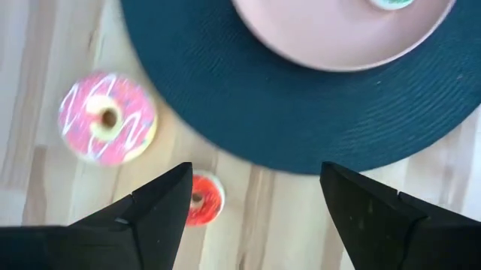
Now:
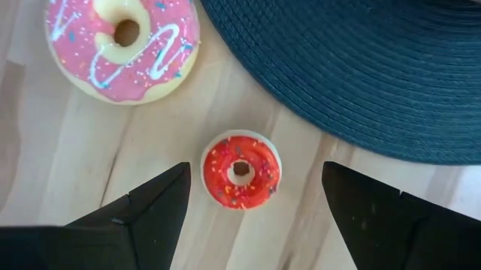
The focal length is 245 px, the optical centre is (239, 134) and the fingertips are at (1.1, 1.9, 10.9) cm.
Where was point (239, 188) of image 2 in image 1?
[195, 210]
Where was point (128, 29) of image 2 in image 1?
[110, 117]
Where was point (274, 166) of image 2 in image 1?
[216, 193]
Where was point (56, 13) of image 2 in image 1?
[64, 117]
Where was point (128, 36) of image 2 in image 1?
[110, 121]
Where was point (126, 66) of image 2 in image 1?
[110, 142]
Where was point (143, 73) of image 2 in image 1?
[121, 145]
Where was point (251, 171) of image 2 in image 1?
[202, 198]
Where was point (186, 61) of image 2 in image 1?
[147, 133]
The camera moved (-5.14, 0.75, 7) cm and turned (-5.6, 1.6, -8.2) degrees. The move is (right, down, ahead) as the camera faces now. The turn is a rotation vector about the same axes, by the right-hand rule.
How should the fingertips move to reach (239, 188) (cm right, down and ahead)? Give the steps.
Same point in image 1: (195, 210)
Lens distortion: small
Corrected for the turn = (195, 210) rotated by (5.6, -1.6, 8.2) degrees = (181, 178)
Disparity in x = 181 - 239 = -58 px
Pixels from centre = 181 - 239 = -58 px
Depth = (focal length * move right - pixels from centre * move ahead) / disparity = (245 * (-5.14) - (-58) * 7) / (-58) = (-1259.3 - (-406)) / (-58) = -853.3 / (-58) = 14.7 cm
Right of the camera = (x - centre x) * depth / focal length = (239 - 239) * 14.7 / 245 = 0.0 cm
Down from the camera = (y - centre y) * depth / focal length = (188 - 134) * 14.7 / 245 = 3.2 cm
Offset = (right, down, depth) - fingertips = (0.0, 3.2, 14.7) - (1.1, 1.9, 10.9) = (-1.1, 1.3, 3.8) cm
If I closed now, would that point be between the fingertips? no
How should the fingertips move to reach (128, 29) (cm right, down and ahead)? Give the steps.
Same point in image 1: (110, 117)
Lens distortion: small
Corrected for the turn = (110, 117) rotated by (5.6, -1.6, 8.2) degrees = (105, 73)
Disparity in y = 73 - 29 = 44 px
Pixels from centre = 73 - 134 = -61 px
Depth = (focal length * move down - pixels from centre * move ahead) / disparity = (245 * 0.75 - (-61) * 7) / 44 = (183.75 - (-427)) / 44 = 610.75 / 44 = 13.9 cm
Right of the camera = (x - centre x) * depth / focal length = (128 - 239) * 13.9 / 245 = -6.3 cm
Down from the camera = (y - centre y) * depth / focal length = (29 - 134) * 13.9 / 245 = -6.0 cm
Offset = (right, down, depth) - fingertips = (-6.3, -6.0, 13.9) - (1.1, 1.9, 10.9) = (-7.4, -7.9, 3.0) cm
If I closed now, would that point be between the fingertips? no
